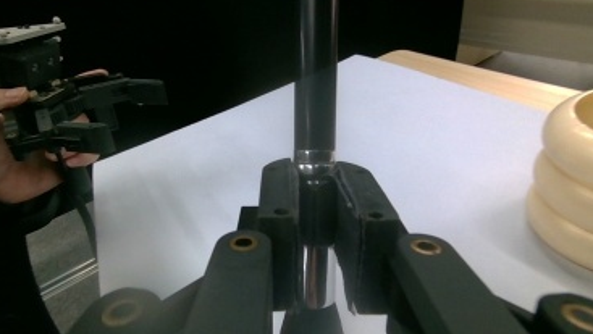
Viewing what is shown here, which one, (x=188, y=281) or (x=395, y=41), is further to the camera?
(x=395, y=41)

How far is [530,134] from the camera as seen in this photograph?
1.236 feet

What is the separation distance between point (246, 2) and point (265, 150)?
68.9 centimetres

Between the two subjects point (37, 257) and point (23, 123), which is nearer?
point (23, 123)

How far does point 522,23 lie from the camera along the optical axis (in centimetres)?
142.1

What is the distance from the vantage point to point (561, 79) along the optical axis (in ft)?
5.602

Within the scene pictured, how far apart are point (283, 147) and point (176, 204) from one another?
148 mm

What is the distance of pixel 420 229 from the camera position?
30.2 cm

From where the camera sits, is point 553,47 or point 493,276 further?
point 553,47

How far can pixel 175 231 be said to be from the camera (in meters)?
0.361

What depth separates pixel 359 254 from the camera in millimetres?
74

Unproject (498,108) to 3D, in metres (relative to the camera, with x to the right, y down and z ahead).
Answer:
(0.240, -0.069, 0.426)

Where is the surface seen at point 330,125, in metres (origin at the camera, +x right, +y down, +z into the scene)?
(0.008, -0.010, 0.083)

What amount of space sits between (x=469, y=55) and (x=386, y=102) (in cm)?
177.3

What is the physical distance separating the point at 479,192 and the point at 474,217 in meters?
0.032

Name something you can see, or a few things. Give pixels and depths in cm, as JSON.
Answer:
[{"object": "brush", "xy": [315, 97], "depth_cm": 8.1}]

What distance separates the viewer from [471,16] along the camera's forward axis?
1581 millimetres

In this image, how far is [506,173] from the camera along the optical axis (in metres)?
0.337
